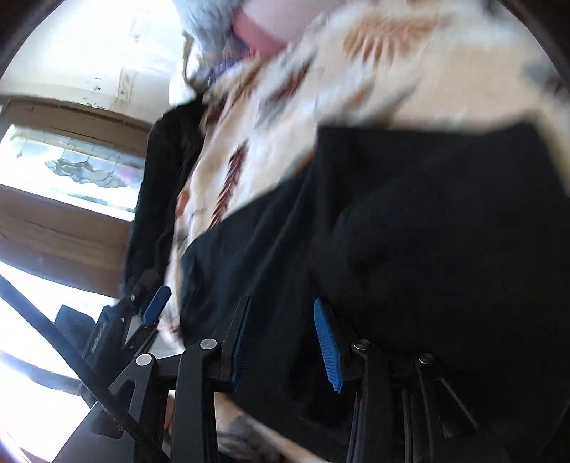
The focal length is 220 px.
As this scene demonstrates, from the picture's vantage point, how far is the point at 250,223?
20.5 centimetres

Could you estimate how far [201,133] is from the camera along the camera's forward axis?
0.606m

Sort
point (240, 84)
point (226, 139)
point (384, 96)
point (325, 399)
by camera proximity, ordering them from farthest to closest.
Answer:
point (240, 84) → point (226, 139) → point (384, 96) → point (325, 399)

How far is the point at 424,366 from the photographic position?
0.199 feet

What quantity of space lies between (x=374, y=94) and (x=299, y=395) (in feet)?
0.816

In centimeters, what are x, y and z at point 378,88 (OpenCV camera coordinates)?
(8.8, -14.2, 14.7)

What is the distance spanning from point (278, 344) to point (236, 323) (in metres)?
0.065

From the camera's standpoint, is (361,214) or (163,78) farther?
(163,78)

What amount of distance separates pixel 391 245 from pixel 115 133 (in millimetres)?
1420

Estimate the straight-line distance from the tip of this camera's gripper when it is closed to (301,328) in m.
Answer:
0.023

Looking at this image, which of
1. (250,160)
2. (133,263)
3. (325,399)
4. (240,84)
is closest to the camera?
(325,399)

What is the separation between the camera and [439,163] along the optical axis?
0.095 m

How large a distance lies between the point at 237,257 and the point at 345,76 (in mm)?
231

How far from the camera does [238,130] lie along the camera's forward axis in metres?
0.373

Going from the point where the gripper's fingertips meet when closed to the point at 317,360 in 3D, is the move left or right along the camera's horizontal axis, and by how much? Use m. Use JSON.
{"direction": "right", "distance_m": 0.022}

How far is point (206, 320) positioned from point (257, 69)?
58.1 cm

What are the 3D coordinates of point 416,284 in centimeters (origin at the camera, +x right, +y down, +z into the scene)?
(6.9, 2.0, 9.5)

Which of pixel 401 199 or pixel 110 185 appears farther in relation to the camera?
pixel 110 185

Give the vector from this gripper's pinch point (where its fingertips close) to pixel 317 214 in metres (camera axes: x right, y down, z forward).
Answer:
(0.024, -0.057, 0.019)

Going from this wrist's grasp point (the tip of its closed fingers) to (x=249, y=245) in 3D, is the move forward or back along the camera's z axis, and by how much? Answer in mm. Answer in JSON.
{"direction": "forward", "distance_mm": 66}

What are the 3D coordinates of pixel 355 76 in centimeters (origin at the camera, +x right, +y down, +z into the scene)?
(7.8, -17.7, 17.1)

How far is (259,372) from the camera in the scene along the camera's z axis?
14.8 cm

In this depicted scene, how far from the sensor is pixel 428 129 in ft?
0.358

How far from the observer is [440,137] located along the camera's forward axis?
0.097 meters

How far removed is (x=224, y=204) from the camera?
326mm

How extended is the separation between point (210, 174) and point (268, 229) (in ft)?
0.823

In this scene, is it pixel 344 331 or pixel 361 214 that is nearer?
pixel 344 331
